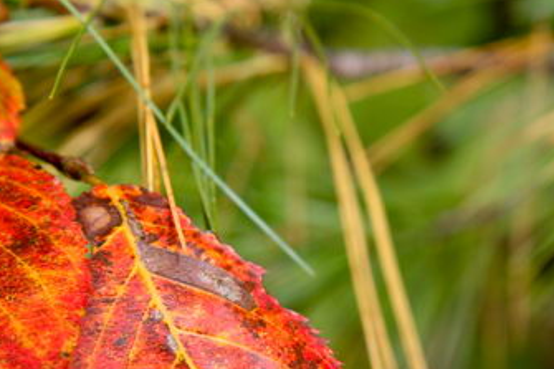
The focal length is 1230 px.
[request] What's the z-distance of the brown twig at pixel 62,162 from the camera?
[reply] Depth: 17.4cm.
